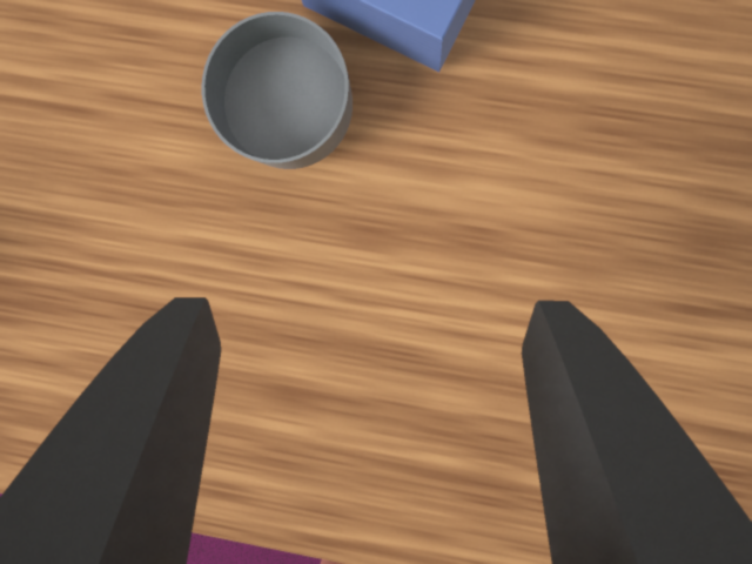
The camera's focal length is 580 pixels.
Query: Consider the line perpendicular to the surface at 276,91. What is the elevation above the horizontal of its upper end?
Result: 90 degrees.
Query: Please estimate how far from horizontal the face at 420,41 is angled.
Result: 90 degrees.
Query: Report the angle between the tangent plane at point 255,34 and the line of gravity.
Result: 3 degrees.
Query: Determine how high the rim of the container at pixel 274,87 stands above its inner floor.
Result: 1.7 centimeters.
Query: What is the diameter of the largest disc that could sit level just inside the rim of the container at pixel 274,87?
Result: 4.7 centimeters.
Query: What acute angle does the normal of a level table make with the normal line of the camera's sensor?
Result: 5 degrees.
